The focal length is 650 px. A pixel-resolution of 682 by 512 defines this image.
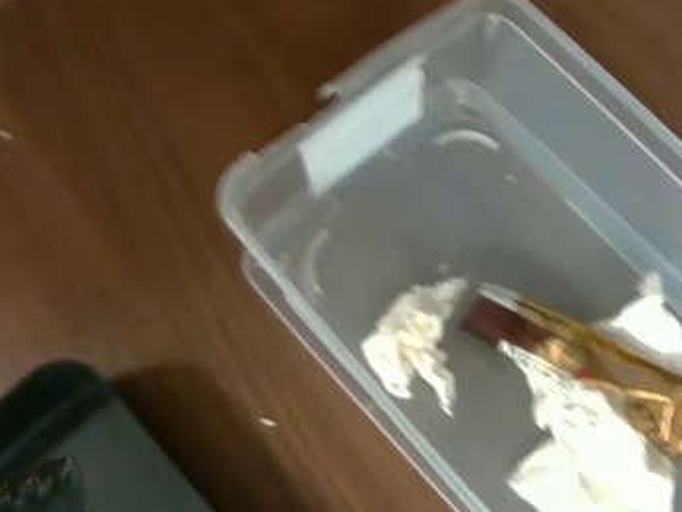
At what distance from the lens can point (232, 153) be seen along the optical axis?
0.415 meters

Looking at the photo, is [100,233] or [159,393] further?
[100,233]

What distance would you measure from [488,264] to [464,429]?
0.099 metres

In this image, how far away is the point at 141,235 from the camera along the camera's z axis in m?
0.401

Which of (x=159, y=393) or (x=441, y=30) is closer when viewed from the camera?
(x=441, y=30)

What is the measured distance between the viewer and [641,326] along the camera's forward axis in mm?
336

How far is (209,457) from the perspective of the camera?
362 mm

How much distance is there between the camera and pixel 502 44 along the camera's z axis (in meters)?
0.354

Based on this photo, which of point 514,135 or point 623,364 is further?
point 514,135

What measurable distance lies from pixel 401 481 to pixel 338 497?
0.117ft

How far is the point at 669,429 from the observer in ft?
1.029

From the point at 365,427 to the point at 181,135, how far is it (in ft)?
0.704

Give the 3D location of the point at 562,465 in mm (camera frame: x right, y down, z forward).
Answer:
(119, 113, 334)

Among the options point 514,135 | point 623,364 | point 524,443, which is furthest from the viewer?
point 514,135

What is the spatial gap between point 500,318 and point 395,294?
0.231 feet

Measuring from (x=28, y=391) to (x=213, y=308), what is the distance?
102 millimetres

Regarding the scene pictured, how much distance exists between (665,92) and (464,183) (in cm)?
15.9

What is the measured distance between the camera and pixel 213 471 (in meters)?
0.360

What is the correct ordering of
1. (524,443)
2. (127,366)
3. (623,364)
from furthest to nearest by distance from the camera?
(127,366), (524,443), (623,364)

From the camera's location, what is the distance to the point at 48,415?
14.44 inches

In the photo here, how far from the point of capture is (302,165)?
0.329 metres

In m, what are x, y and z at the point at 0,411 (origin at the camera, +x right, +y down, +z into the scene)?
(-0.169, 0.078, 0.340)

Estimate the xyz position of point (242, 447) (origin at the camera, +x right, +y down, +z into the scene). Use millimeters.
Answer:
(-53, 106, 363)
